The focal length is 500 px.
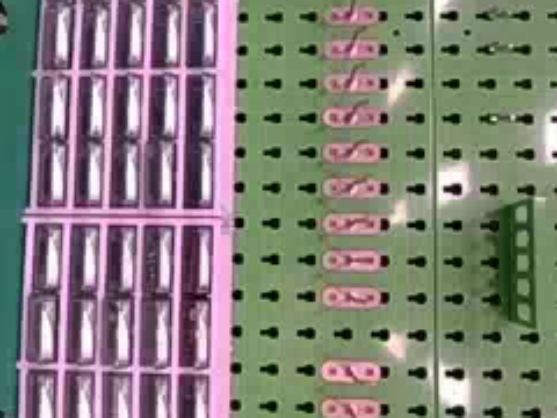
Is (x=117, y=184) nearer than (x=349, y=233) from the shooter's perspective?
Yes

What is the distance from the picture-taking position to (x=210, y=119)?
21.79 inches

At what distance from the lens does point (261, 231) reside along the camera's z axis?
70.0 centimetres

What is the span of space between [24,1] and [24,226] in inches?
9.97

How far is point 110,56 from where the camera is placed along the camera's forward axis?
57.0 centimetres

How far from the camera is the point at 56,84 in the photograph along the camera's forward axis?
56.2 cm

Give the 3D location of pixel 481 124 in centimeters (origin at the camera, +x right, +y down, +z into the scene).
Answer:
(28.0, -11.7, 71.4)

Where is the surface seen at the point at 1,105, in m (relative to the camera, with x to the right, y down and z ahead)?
(-0.290, -0.108, 0.509)

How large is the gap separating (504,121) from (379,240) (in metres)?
0.243

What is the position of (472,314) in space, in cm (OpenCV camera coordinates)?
(26.0, 14.3, 68.6)

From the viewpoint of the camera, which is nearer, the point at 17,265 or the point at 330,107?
the point at 17,265

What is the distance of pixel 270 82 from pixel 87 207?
32.8 centimetres

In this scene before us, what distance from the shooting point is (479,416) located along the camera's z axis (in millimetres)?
670

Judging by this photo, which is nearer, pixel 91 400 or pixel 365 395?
pixel 91 400

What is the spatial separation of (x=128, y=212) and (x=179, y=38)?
20.6 centimetres

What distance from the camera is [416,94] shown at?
720 millimetres

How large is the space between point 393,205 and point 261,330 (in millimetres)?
251

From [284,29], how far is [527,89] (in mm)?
357

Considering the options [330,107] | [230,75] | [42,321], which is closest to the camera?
[42,321]

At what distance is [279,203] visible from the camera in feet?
2.311

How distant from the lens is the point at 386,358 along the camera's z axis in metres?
0.680

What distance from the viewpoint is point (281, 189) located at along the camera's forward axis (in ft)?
2.312

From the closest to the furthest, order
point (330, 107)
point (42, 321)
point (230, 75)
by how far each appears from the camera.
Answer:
point (42, 321)
point (230, 75)
point (330, 107)
